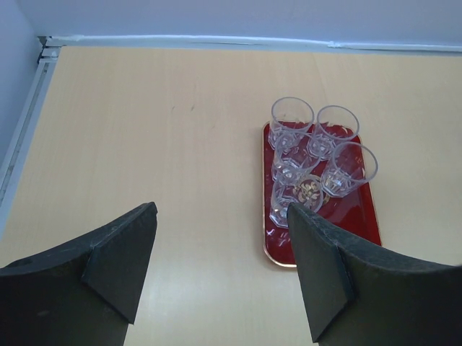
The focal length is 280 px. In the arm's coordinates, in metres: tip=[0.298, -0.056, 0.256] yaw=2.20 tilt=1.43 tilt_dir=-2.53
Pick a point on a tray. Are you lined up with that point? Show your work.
Tray: at (351, 213)
Spot straight below the gripper: (214, 288)
Gap right in the picture: about 0.199 m
Gap up in the picture: about 0.104 m
Picture right, in the arm's axes = (cos(yaw), sin(yaw)) = (cos(2.20), sin(2.20)) = (-0.589, 0.808)
Picture up, in the arm's axes = (-sin(yaw), cos(yaw)) = (-0.808, -0.589)
Move = gap right * picture right + gap up * picture up = 0.199 * (-0.589, 0.808) + 0.104 * (-0.808, -0.589) = (-0.201, 0.100) m
Goal = tip + move = (0.298, -0.056) + (-0.201, 0.100) = (0.097, 0.044) m
Distance to move = sqrt((-0.201)^2 + 0.100^2) = 0.225 m
Lined up (within 0.02 m)? 0.225 >= 0.02, so no
